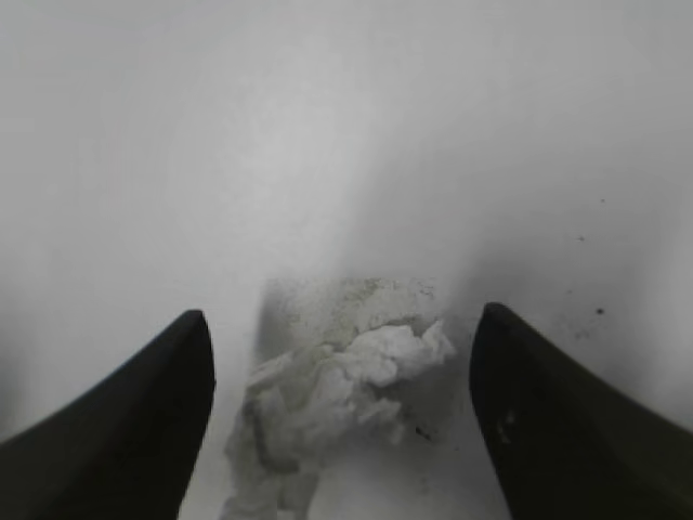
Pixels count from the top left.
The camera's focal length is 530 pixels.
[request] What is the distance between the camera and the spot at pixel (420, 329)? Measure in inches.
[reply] approximately 5.3 in
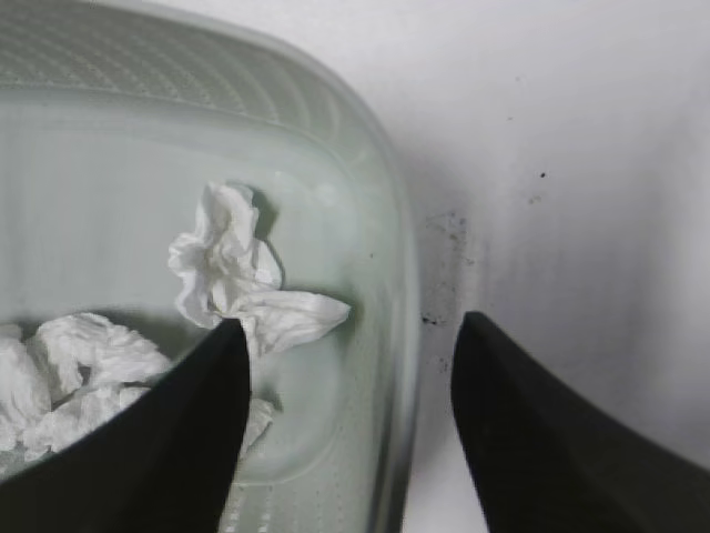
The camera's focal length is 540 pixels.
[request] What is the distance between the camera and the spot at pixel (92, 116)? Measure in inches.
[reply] approximately 6.9 in
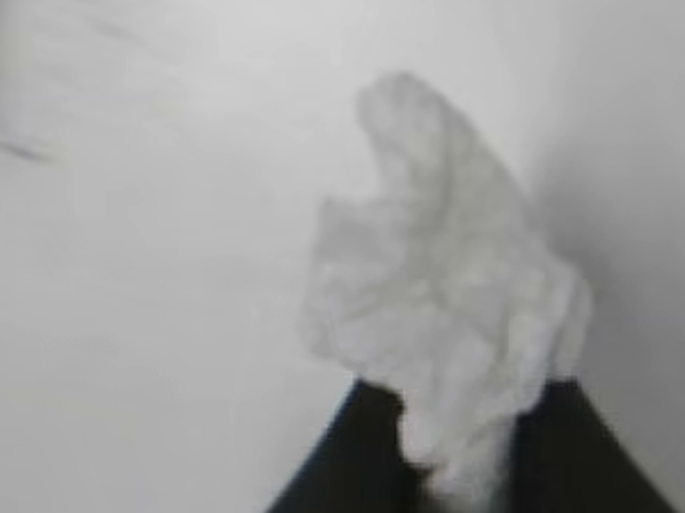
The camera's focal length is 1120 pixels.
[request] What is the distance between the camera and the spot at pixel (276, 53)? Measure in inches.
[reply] approximately 7.2 in
